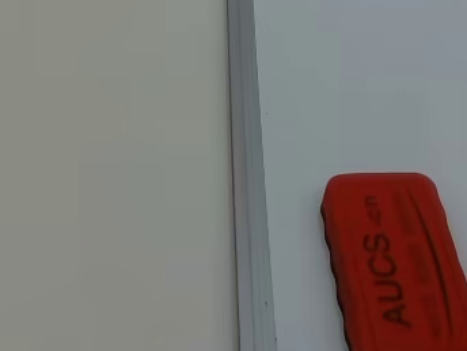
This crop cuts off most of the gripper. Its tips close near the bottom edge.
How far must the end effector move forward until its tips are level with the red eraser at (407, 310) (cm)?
20.9 centimeters from the fingertips.

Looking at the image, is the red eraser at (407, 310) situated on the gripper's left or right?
It's right for the red eraser at (407, 310).

